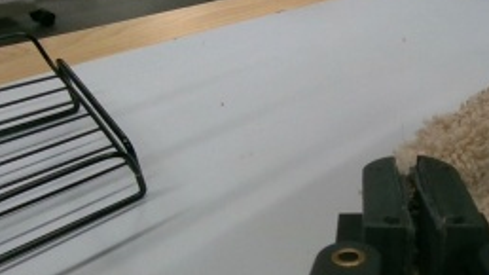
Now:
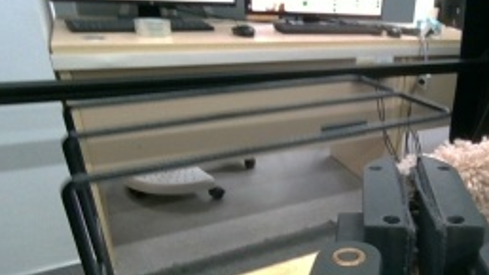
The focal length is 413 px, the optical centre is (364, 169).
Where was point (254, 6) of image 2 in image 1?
out of view
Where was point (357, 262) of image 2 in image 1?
on the gripper
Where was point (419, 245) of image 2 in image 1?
on the gripper
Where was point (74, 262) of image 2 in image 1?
out of view
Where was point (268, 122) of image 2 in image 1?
out of view
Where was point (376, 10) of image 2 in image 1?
out of view
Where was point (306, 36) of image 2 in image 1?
out of view
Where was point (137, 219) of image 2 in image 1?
out of view
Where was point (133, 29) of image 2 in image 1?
out of view
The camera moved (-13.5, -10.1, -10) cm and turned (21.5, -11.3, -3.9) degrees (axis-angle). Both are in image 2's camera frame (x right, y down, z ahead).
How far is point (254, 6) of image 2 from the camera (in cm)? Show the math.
Match in image 1: out of view, so can't triangulate
Estimated depth ≈ 164.3 cm
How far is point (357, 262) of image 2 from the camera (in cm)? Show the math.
Match in image 1: it moves with the camera, so can't triangulate
Estimated depth ≈ 6.9 cm
